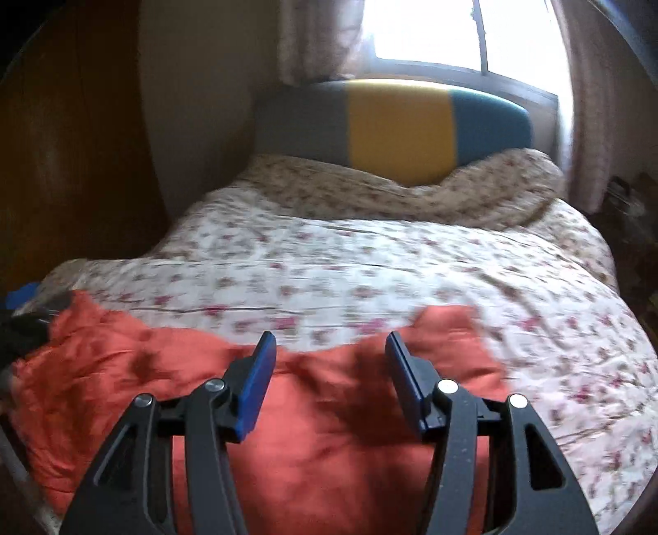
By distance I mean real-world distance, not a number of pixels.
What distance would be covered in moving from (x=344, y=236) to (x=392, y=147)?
1.527ft

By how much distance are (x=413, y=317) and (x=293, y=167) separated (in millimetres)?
738

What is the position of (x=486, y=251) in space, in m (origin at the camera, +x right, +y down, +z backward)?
(0.339, -0.051, -0.464)

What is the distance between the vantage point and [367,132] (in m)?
0.758

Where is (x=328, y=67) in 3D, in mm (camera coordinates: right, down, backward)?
(4, -825, -755)

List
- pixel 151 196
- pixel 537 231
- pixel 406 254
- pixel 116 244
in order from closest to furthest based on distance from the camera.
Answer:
pixel 406 254
pixel 537 231
pixel 116 244
pixel 151 196

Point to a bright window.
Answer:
(432,32)

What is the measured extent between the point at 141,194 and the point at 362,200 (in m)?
1.428

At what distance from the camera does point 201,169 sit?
1289 millimetres

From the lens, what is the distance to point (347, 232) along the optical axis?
532mm

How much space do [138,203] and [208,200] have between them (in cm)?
104.1

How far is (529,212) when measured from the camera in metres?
0.657

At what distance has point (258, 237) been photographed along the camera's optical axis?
1.858 feet

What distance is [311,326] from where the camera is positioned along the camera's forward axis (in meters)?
0.275

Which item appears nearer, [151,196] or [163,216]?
[151,196]

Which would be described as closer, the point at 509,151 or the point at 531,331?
the point at 531,331

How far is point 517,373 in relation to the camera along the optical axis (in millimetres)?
189

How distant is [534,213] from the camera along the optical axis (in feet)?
2.138
